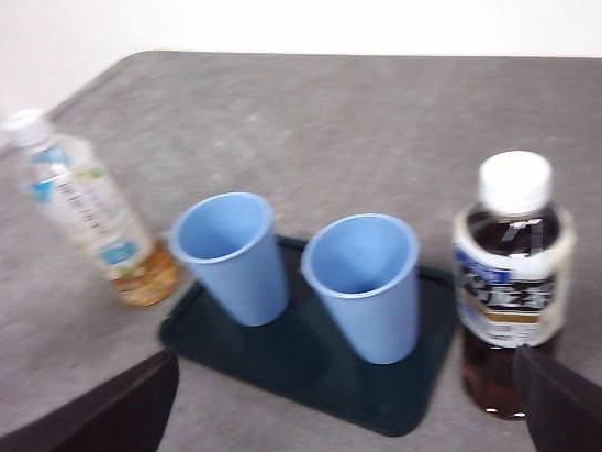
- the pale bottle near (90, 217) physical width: 6 centimetres
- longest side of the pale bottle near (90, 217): 21 centimetres
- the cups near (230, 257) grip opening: 7 centimetres
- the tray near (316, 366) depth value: 42 centimetres
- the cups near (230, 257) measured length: 12 centimetres
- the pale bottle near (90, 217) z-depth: 42 centimetres
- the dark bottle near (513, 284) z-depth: 26 centimetres
